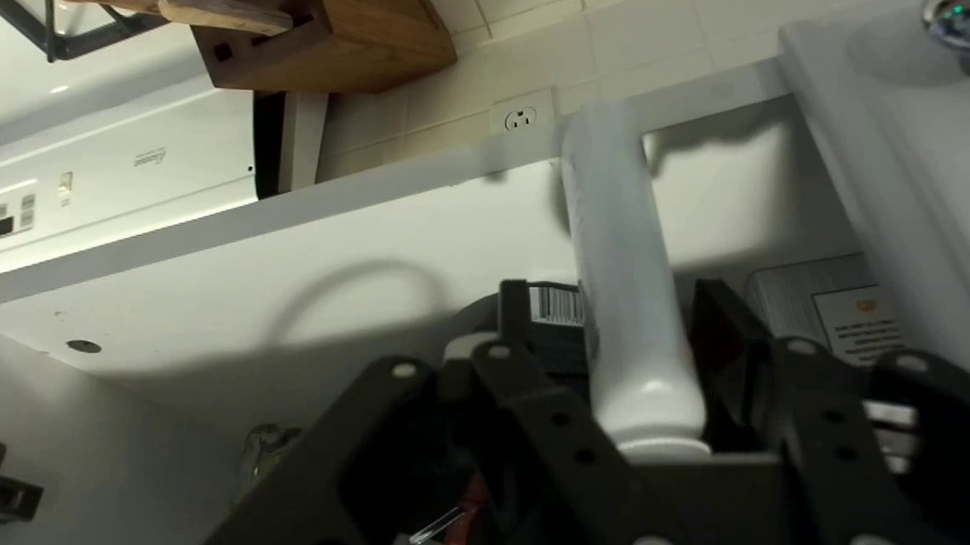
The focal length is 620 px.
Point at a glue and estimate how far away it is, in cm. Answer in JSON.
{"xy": [629, 263], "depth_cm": 16.0}
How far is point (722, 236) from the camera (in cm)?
25.9
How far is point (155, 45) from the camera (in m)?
0.73
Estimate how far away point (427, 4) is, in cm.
68.4
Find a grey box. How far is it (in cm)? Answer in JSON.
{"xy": [858, 323], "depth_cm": 25.7}
